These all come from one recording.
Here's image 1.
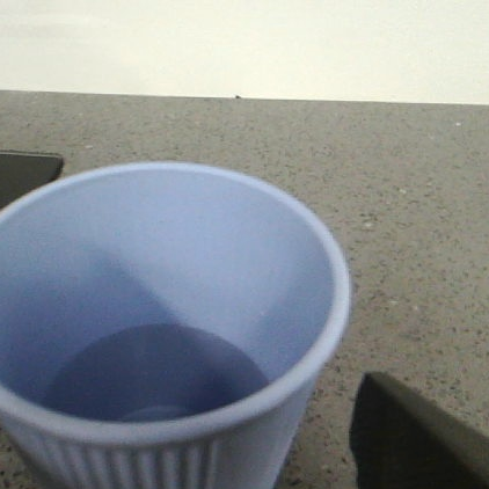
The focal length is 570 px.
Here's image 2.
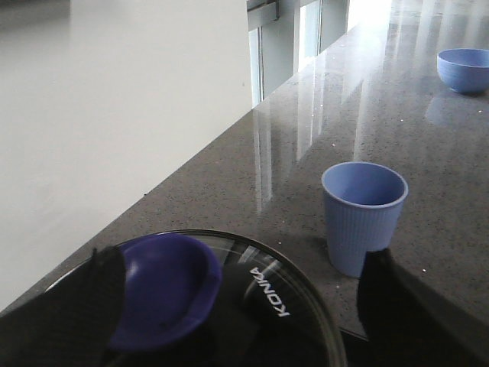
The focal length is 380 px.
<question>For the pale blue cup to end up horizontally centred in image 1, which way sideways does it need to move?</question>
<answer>Right.</answer>
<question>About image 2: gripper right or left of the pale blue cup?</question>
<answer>Left.</answer>
